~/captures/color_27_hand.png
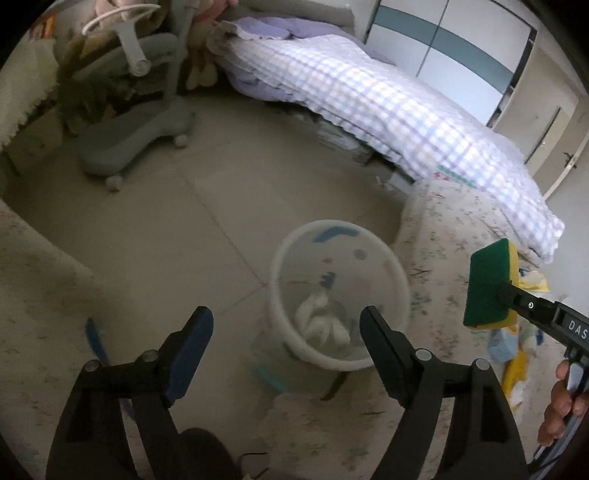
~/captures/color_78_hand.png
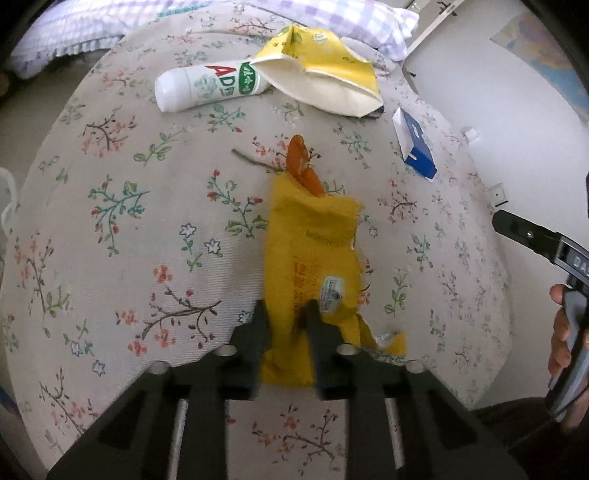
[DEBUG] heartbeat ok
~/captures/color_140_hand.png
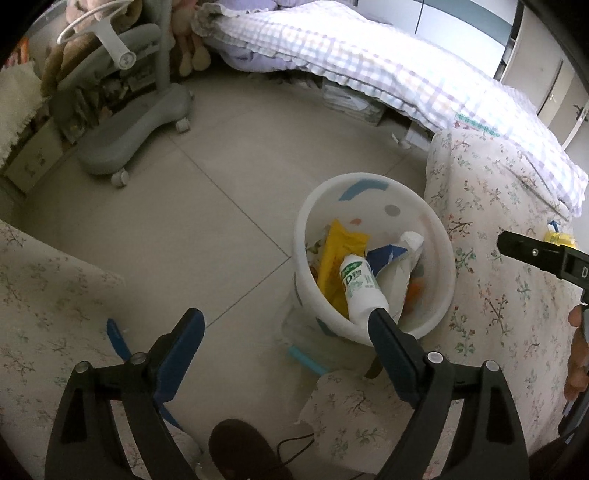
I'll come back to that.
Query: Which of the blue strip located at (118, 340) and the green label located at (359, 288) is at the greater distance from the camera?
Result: My answer is the blue strip.
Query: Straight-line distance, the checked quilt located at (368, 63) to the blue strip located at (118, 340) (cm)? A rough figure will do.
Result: It comes to 91 cm.
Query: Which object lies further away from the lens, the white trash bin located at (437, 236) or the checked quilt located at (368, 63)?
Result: The checked quilt is further away.
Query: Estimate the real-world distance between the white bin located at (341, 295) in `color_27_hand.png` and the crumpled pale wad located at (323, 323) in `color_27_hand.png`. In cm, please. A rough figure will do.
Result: They're about 8 cm apart.
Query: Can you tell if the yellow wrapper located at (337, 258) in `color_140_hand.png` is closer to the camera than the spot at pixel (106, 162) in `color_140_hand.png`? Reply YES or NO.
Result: YES.
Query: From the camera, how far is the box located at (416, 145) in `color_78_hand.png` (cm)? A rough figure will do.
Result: About 22 cm.
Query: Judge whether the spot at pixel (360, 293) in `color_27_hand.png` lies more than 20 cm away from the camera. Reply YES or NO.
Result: YES.
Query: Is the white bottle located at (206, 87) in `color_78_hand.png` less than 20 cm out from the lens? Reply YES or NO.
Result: YES.
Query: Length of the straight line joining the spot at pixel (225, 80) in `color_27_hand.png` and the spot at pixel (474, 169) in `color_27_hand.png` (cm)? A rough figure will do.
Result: It's about 135 cm.
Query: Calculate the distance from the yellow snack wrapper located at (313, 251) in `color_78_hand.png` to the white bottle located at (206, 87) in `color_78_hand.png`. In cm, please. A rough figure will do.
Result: Just about 14 cm.
